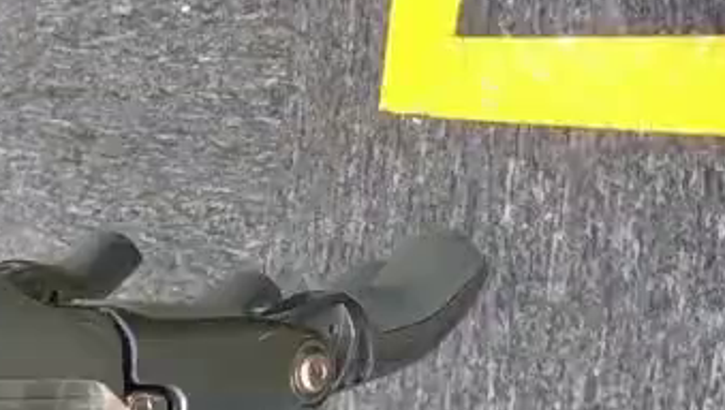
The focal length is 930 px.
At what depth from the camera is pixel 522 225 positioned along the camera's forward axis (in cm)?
68.1

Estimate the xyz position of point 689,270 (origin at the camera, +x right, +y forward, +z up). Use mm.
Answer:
(199, 612, -40)

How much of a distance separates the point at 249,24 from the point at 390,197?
0.232m

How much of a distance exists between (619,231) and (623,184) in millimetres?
31

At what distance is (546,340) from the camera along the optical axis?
0.666m

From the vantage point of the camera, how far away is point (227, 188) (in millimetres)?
856

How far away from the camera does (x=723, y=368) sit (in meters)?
0.597

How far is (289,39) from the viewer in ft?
2.700

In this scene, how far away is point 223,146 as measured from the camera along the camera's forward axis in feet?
2.829

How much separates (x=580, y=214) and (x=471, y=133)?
0.104 meters

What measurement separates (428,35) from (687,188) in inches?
9.07

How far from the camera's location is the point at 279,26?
83.4cm

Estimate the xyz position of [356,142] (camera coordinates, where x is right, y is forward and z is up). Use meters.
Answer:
(-0.008, 0.772, 0.053)

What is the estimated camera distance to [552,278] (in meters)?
0.666

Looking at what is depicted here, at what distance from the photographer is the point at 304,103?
0.809 m

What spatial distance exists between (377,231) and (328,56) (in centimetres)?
16.1

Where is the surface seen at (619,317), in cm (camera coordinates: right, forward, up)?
(16.3, 63.6, -7.2)
